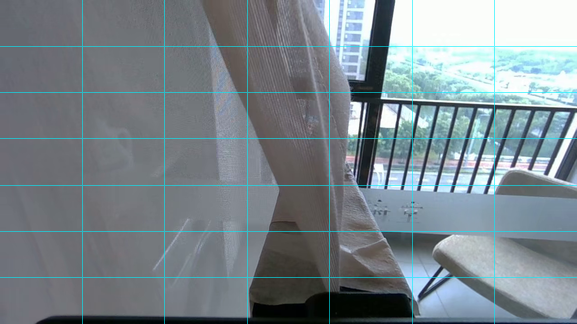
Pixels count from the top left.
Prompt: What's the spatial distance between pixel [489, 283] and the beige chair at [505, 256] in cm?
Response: roughly 26 cm

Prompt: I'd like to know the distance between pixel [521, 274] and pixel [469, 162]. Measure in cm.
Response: roughly 74 cm

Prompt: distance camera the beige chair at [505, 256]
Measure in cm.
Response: roughly 153 cm

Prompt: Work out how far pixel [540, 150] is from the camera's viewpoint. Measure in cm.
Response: roughly 183 cm

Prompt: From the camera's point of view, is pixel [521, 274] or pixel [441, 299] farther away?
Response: pixel [441, 299]

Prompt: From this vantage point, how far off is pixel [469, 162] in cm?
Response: roughly 192 cm

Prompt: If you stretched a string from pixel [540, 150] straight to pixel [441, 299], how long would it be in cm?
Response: roughly 113 cm

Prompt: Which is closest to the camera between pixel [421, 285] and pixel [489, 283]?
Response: pixel [489, 283]

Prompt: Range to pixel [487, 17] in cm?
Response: roughly 157 cm

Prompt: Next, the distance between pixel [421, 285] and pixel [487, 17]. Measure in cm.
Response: roughly 157 cm

